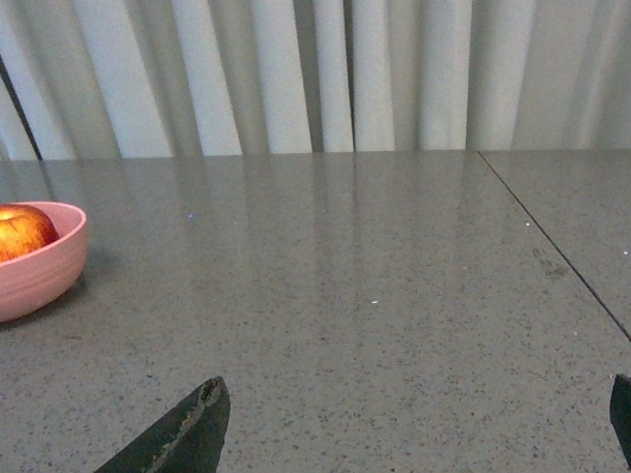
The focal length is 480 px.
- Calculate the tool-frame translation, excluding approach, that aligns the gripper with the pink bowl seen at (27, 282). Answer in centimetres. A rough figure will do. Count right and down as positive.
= -24, 9
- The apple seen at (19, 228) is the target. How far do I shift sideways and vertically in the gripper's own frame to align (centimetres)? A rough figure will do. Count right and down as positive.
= -26, 7
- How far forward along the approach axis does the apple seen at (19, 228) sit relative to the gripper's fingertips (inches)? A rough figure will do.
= 9
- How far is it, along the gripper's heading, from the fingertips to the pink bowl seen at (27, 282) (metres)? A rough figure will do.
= 0.19
